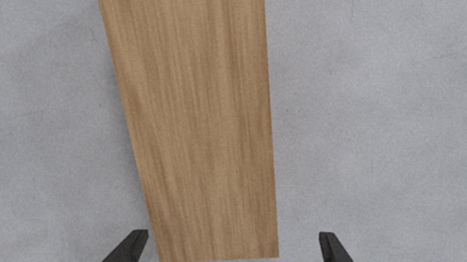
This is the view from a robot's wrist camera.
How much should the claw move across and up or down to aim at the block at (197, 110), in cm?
left by 1.3, then up by 5.3
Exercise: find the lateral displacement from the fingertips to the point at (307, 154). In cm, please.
right by 3.6
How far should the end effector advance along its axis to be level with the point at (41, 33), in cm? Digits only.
4.7
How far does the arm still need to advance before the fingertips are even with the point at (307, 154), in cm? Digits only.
5.0
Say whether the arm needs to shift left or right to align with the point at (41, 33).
left
